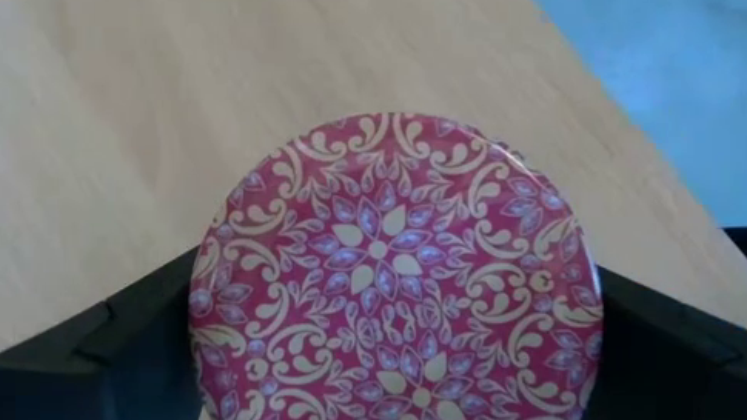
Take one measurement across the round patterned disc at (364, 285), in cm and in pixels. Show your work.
Real size ≈ 6.1 cm
Opposite edges: (191, 285), (596, 285)
Size in pixels = 596 − 191 = 405 px
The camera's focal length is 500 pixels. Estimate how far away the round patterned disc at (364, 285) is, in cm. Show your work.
Depth = focal length × real size / size in pixels = 500 × 6.1 / 405 = 7.5 cm
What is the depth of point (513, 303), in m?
0.075
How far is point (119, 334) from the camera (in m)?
0.065
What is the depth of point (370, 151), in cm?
7.8
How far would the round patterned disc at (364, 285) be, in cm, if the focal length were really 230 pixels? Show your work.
Depth = focal length × real size / size in pixels = 230 × 6.1 / 405 = 3.5 cm
